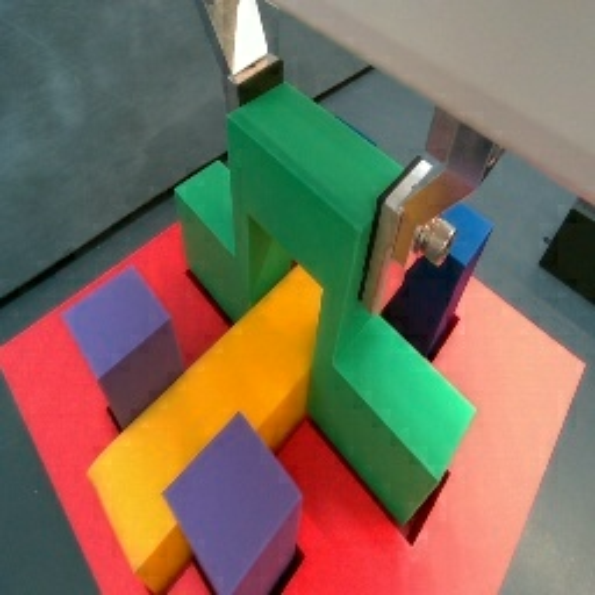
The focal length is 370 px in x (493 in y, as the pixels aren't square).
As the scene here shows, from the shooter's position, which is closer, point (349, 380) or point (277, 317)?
point (349, 380)

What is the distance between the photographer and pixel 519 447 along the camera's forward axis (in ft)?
0.576

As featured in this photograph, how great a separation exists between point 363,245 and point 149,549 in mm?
105

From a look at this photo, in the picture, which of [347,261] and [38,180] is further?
[38,180]

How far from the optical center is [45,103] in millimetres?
283

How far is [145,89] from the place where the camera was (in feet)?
1.069

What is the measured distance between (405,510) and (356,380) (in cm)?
4.9

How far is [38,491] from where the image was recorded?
0.208 m

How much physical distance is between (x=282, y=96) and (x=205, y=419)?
0.329ft

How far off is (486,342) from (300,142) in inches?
5.79

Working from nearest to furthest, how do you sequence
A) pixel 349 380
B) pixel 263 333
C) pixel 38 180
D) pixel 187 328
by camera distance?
1. pixel 349 380
2. pixel 263 333
3. pixel 187 328
4. pixel 38 180

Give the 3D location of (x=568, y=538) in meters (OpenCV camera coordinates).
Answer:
(0.159, 0.102, 0.207)

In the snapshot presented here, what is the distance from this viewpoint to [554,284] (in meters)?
0.306

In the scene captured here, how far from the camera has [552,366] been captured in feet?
0.656

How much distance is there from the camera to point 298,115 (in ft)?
0.442

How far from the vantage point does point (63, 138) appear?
0.953 ft

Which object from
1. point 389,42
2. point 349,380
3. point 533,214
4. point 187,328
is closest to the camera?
point 389,42

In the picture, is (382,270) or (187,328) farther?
(187,328)

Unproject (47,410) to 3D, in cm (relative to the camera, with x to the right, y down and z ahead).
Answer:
(-11.8, 4.0, 17.5)

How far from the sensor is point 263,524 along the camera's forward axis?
0.105 m

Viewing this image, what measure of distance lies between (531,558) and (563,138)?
0.706 feet

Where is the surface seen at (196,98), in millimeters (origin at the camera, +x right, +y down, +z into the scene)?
(-92, -147, 352)

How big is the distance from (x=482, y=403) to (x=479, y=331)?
0.120ft
